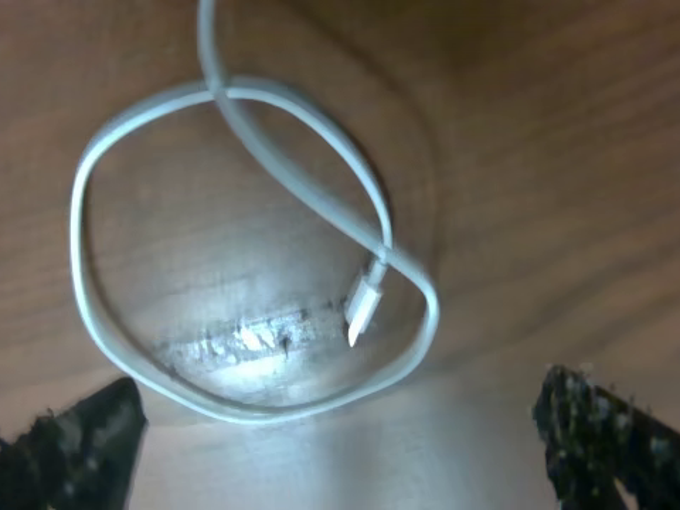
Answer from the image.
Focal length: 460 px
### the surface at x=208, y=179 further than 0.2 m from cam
no

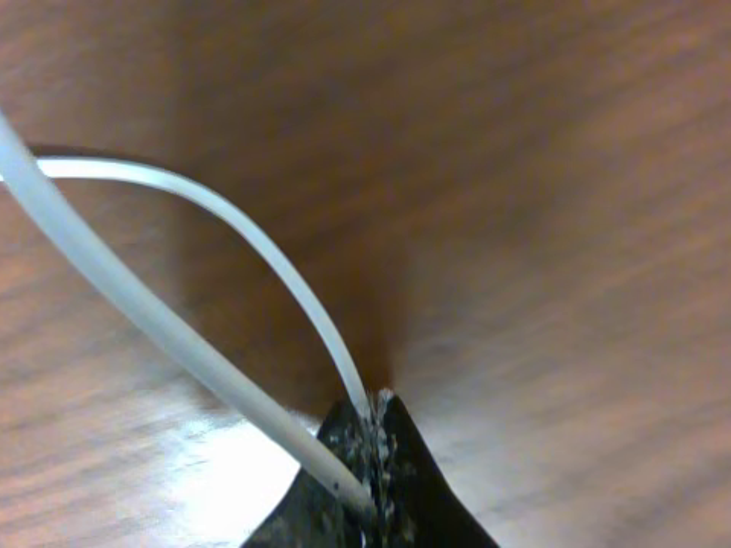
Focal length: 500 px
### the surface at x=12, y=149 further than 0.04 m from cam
yes

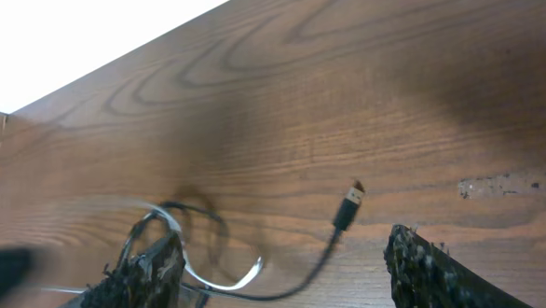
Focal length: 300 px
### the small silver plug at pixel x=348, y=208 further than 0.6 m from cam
no

